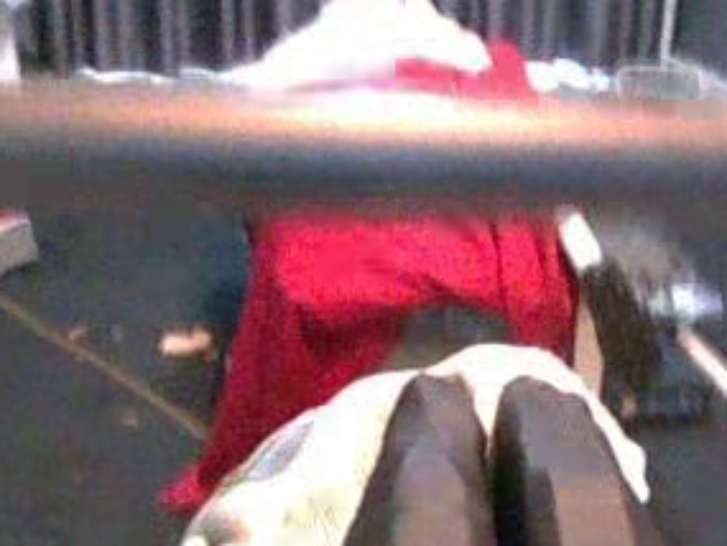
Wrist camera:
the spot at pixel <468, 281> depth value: 127.4 centimetres
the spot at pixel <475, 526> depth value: 7.2 centimetres
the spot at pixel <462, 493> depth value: 7.4 centimetres
